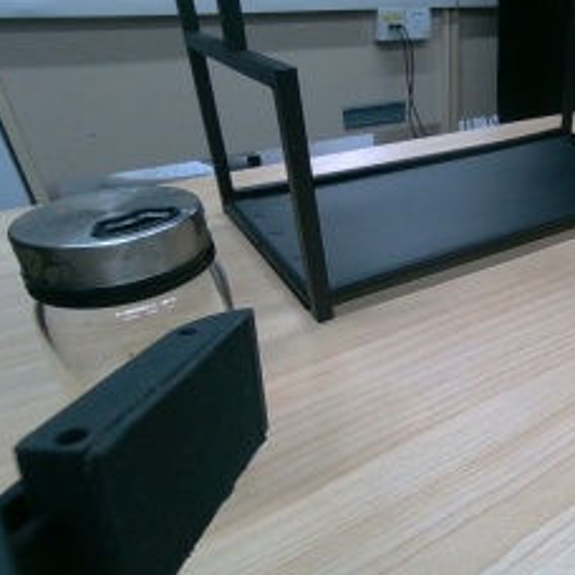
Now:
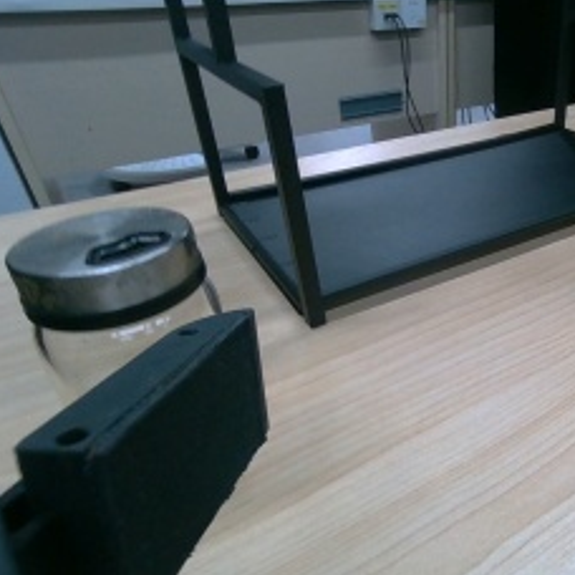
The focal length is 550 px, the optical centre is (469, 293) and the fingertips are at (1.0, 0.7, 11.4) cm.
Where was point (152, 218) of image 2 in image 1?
[160, 195]
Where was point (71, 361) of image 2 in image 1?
[74, 346]
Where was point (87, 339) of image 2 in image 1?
[90, 320]
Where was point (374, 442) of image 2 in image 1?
[385, 436]
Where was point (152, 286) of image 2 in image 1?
[160, 262]
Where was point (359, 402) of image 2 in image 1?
[368, 396]
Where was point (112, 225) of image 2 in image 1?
[119, 202]
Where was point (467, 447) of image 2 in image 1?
[482, 441]
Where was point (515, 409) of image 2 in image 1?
[531, 404]
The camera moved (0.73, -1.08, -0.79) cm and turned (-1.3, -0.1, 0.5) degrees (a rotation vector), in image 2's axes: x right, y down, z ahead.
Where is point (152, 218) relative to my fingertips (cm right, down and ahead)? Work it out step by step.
In image 1: (160, 195)
Lens distortion: small
Without the rotation = (160, 195) rotated by (1.3, 0.1, -0.5) degrees = (159, 185)
Disparity in y = 185 - 218 = -33 px
Pixels from centre = 185 - 293 = -108 px
Depth = (focal length * move down - pixels from centre * move ahead) / disparity = (550 * (-1.08) - (-108) * (-0.79)) / (-33) = (-594 - 85.32) / (-33) = -679.32 / (-33) = 20.6 cm
Right of the camera = (x - centre x) * depth / focal length = (152 - 469) * 20.6 / 550 = -11.9 cm
Down from the camera = (y - centre y) * depth / focal length = (218 - 293) * 20.6 / 550 = -2.8 cm
From the fingertips = (right, down, depth) - fingertips = (-11.9, -2.8, 20.6) - (1.0, 0.7, 11.4) = (-12.9, -3.5, 9.2) cm
Would the fingertips close on that exact spot? no
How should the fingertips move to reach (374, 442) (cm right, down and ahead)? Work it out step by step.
In image 1: (385, 436)
Lens distortion: small
Without the rotation = (385, 436) rotated by (1.3, 0.1, -0.5) degrees = (388, 423)
Disparity in y = 423 - 442 = -19 px
Pixels from centre = 423 - 293 = 130 px
Depth = (focal length * move down - pixels from centre * move ahead) / disparity = (550 * (-1.08) - 130 * (-0.79)) / (-19) = (-594 - (-102.7)) / (-19) = -491.3 / (-19) = 25.9 cm
Right of the camera = (x - centre x) * depth / focal length = (374 - 469) * 25.9 / 550 = -4.5 cm
Down from the camera = (y - centre y) * depth / focal length = (442 - 293) * 25.9 / 550 = 7.0 cm
From the fingertips = (right, down, depth) - fingertips = (-4.5, 7.0, 25.9) - (1.0, 0.7, 11.4) = (-5.5, 6.3, 14.5) cm
Would the fingertips close on that exact spot? no
